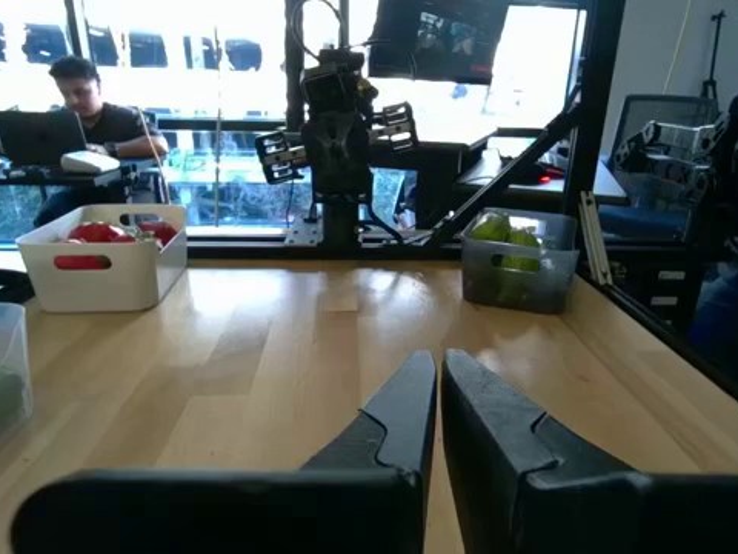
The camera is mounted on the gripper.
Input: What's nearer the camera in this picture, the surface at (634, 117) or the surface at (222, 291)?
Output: the surface at (222, 291)
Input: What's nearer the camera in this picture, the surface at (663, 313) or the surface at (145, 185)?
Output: the surface at (663, 313)
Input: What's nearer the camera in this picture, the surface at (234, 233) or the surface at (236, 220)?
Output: the surface at (234, 233)
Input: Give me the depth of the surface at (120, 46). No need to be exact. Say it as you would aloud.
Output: three hundred twenty-five centimetres
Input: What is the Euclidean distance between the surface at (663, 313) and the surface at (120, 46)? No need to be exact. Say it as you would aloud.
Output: three hundred fifty-five centimetres
